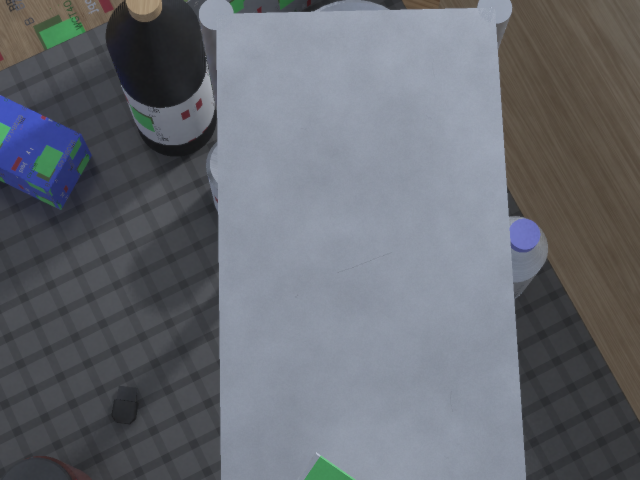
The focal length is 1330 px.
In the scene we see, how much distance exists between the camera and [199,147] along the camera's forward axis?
1.439 metres

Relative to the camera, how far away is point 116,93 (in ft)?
4.789

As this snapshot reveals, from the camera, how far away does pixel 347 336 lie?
29.41 inches

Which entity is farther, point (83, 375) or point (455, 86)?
point (83, 375)

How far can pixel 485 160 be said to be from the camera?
2.538ft

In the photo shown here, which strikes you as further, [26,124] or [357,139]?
[26,124]

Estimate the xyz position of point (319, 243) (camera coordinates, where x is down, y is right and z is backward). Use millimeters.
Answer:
(2, 0, -760)

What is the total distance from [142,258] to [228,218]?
66.6 cm

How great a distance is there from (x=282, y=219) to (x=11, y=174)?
2.211 ft

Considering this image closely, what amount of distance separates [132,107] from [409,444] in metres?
0.692

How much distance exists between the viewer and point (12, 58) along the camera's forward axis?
2401mm

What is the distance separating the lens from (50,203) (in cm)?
141.8

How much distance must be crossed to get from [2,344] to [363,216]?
731 mm

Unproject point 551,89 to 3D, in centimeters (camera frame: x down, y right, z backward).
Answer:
(-19.1, 29.5, -168.7)

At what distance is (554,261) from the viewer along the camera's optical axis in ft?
6.651

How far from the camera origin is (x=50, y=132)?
1371 mm

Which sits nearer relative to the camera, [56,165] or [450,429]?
[450,429]

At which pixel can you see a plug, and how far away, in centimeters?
(125, 405), 136.4 centimeters
